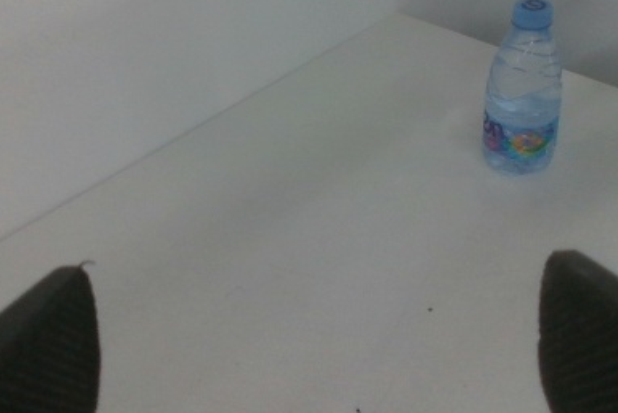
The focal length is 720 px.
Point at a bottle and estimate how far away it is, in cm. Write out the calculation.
Pixel: (524, 85)
Endpoints: (487, 83), (560, 89)
Apparent size = sqrt((560 - 487)^2 + (89 - 83)^2) = 73 px
Physical size: about 6.1 cm
Distance from the camera = focal length * physical size / apparent size = 720 * 6.1 / 73 = 60.2 cm
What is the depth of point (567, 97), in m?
0.74
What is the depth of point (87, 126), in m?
0.69
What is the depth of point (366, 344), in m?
0.54
